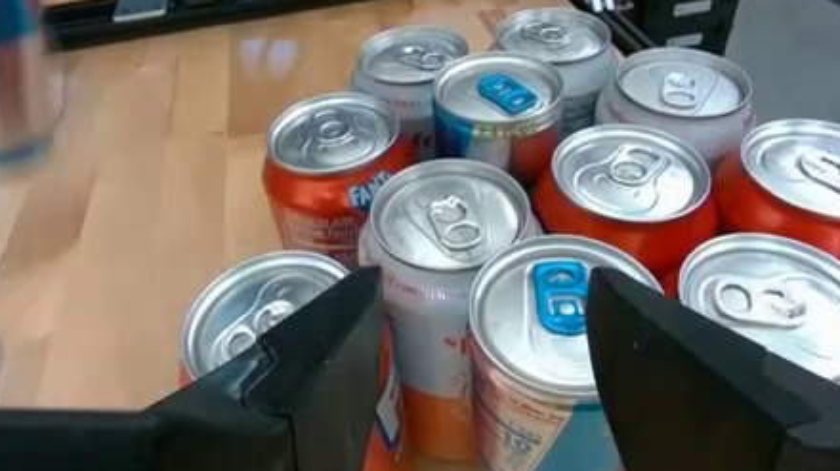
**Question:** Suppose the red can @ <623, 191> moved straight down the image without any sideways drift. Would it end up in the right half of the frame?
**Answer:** yes

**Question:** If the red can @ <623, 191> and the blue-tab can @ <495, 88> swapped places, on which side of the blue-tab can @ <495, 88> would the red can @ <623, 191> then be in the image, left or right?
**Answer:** left

